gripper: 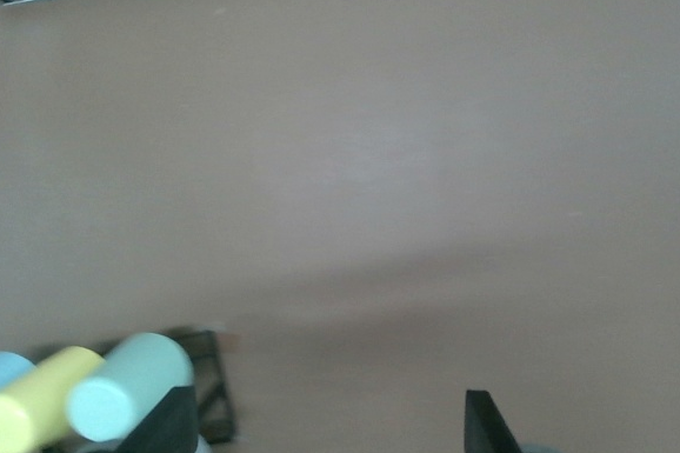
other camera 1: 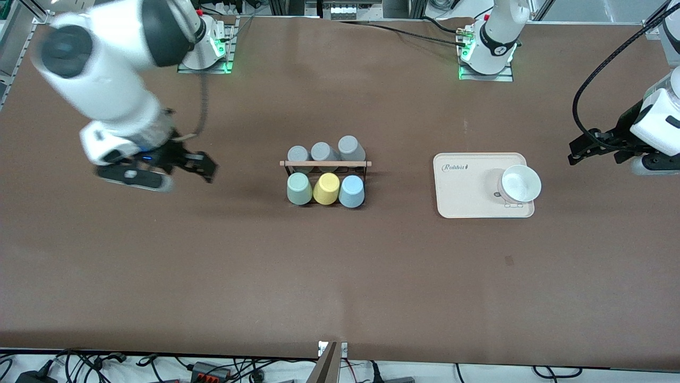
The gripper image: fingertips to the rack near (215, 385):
0.401 m
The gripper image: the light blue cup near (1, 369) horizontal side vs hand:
Left
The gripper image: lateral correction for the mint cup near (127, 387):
Left
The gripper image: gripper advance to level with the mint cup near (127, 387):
0.203 m
